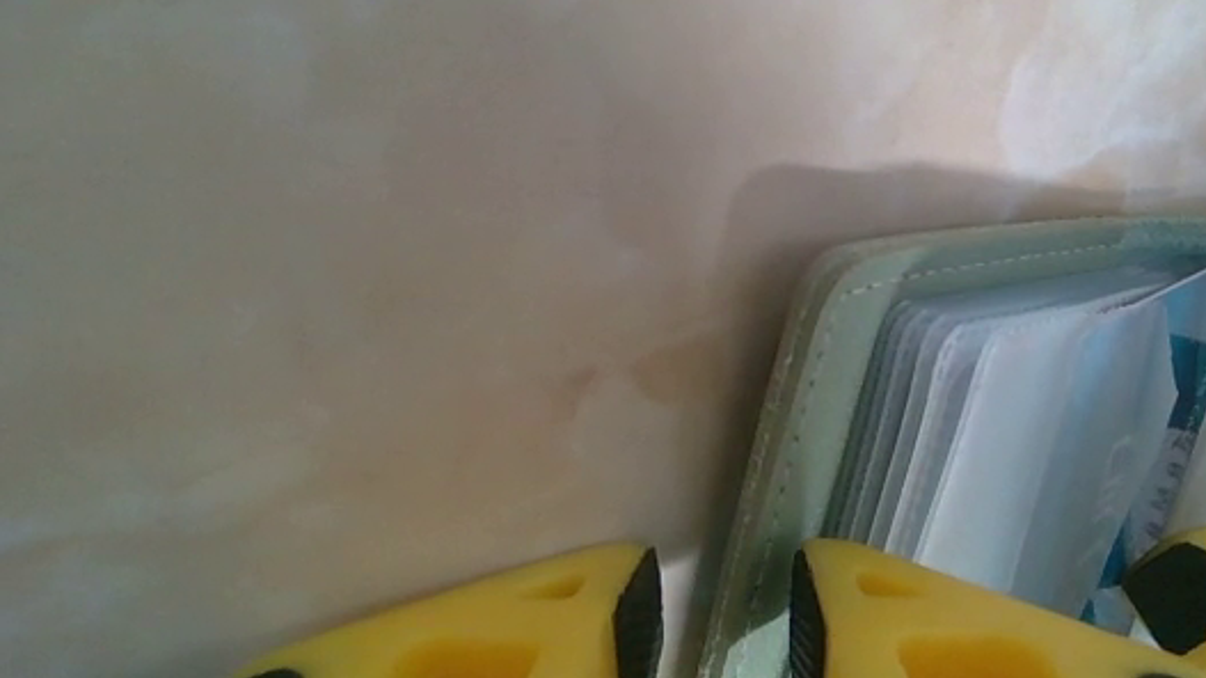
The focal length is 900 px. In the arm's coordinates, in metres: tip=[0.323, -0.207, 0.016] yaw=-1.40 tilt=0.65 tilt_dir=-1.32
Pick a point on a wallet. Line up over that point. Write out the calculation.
Wallet: at (1014, 404)
Where the gripper would land: (720, 579)
Gap right in the picture ≈ 0.036 m
Gap up in the picture ≈ 0.011 m
Picture right, in the arm's axes = (cos(yaw), sin(yaw)) = (cos(-1.40), sin(-1.40)) = (0.170, -0.985)
Picture up, in the arm's axes = (-sin(yaw), cos(yaw)) = (0.985, 0.170)
Move = gap right * picture right + gap up * picture up = 0.036 * (0.170, -0.985) + 0.011 * (0.985, 0.170) = (0.017, -0.034) m
Target = tip + move = (0.323, -0.207) + (0.017, -0.034) = (0.340, -0.241) m
Length of the move = sqrt(0.017^2 + (-0.034)^2) = 0.038 m
Lined up before moving (within 0.02 m)? 0.038 >= 0.02, so no
